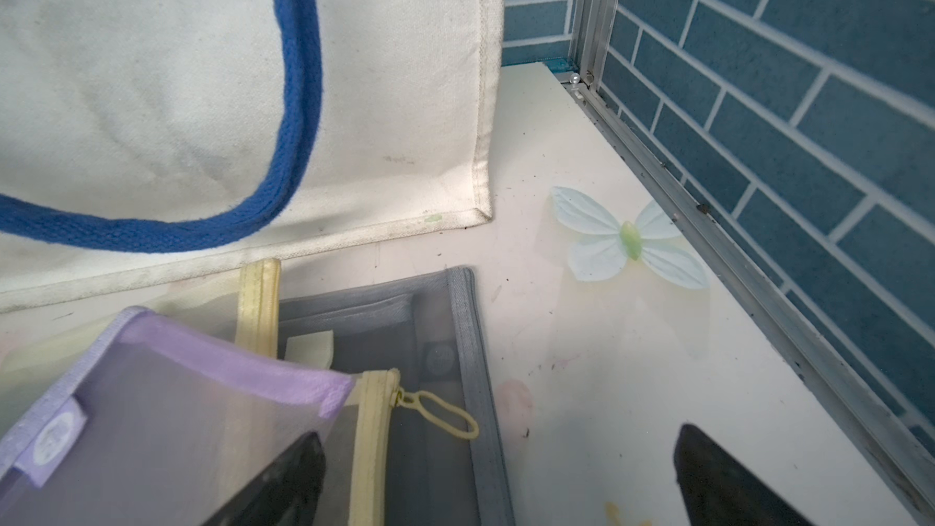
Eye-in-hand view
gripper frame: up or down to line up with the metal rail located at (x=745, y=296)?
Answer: Down
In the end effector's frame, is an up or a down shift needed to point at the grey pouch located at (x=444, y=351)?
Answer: Down
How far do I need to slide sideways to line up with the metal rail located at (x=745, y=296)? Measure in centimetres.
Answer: 16.7 centimeters right
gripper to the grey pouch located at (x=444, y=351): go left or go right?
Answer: Left
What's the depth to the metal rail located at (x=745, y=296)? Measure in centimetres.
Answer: About 23.2 centimeters
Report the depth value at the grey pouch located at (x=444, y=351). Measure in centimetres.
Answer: About 19.0 centimeters
